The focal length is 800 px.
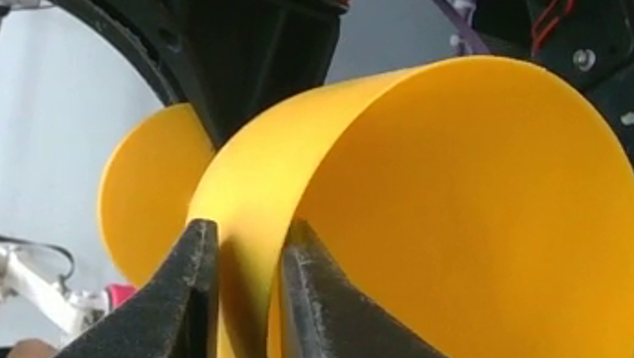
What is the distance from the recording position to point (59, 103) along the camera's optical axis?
288.2 centimetres

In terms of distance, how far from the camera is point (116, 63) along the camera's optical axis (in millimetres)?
3059

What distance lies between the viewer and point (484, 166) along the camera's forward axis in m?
0.166

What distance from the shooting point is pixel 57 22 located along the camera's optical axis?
2.986 m

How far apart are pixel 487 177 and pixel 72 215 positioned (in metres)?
2.745

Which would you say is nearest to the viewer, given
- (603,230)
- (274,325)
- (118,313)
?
(118,313)

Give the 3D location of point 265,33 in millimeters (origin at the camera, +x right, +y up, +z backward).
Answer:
(-19, 52, -284)

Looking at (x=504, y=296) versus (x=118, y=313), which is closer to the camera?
(x=118, y=313)

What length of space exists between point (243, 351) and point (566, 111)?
7.7 centimetres

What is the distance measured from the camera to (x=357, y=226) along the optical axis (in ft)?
0.554

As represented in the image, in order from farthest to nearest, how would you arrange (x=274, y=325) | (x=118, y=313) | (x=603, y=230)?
(x=603, y=230) > (x=274, y=325) > (x=118, y=313)

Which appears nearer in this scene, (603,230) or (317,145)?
(317,145)

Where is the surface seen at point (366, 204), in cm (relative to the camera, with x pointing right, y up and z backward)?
(1.0, -0.5, -16.8)

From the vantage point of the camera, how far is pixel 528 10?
0.566 m

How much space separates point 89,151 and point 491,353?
284.4 cm

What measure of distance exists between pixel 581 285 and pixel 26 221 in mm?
2714

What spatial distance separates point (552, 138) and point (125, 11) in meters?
0.158

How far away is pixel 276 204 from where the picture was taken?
5.30 inches

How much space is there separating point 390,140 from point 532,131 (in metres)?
0.028

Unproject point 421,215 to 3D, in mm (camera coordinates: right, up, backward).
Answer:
(22, -8, -171)

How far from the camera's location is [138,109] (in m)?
3.042

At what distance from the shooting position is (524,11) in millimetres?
571
